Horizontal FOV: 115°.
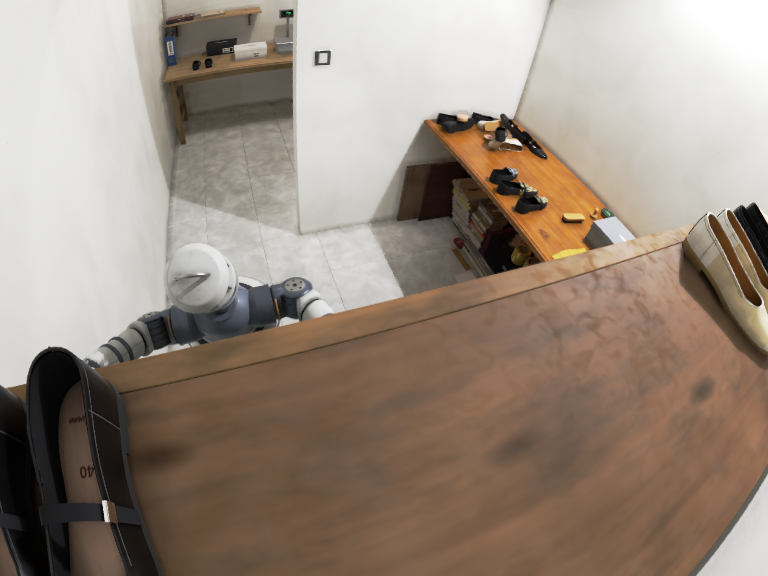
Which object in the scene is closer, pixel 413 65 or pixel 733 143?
pixel 733 143

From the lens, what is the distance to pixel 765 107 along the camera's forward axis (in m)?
0.899

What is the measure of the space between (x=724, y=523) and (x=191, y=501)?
474 mm

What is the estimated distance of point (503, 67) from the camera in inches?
84.20

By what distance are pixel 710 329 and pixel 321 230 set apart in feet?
8.441

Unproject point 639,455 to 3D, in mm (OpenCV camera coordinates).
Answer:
(228, 149, 266)

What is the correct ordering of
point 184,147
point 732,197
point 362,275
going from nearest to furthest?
1. point 732,197
2. point 362,275
3. point 184,147

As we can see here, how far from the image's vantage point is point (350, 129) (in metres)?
2.170

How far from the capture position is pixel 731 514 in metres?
0.221

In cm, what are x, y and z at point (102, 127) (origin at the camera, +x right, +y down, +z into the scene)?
(-131.2, -74.8, 133.7)

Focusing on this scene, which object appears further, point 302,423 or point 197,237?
point 197,237

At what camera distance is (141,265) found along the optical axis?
5.898ft

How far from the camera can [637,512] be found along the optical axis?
0.233 metres

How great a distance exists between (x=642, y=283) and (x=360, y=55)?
6.338 ft

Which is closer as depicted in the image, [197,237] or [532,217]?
[532,217]

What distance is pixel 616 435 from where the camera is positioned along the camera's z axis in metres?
0.278

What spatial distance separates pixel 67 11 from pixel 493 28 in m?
2.215

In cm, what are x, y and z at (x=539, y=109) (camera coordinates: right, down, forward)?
(105.1, -120.7, 225.1)

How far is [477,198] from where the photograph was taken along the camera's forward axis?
2.500 metres

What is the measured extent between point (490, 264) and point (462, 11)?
5.328ft

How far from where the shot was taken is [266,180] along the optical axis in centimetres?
307.5

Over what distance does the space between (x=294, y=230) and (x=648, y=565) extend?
275.2cm

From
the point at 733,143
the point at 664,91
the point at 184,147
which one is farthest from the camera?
the point at 184,147
